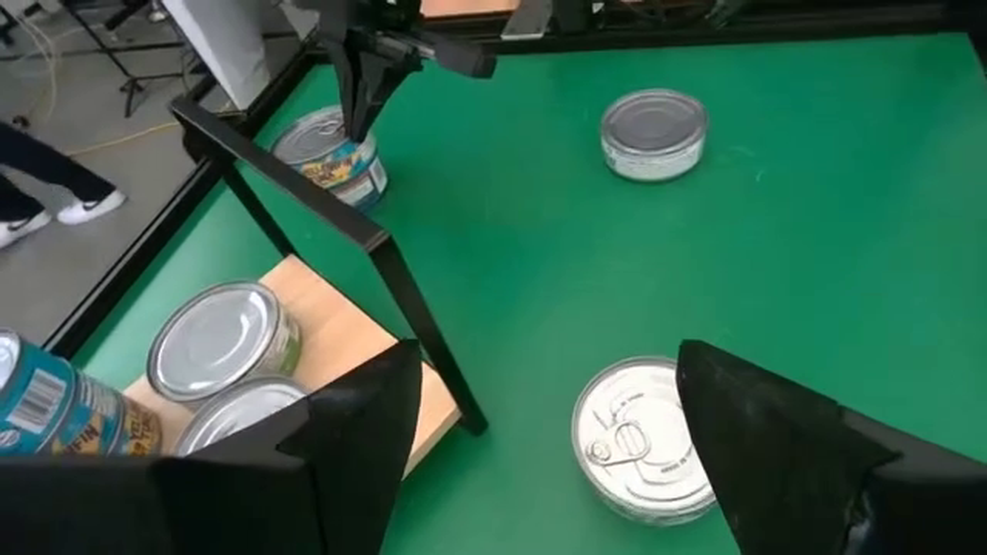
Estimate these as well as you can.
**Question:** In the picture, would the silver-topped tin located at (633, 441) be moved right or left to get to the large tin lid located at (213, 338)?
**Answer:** Left.

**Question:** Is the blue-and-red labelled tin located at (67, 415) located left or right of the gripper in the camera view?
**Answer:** Left.

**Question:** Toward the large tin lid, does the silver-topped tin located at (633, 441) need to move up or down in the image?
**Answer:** Up.

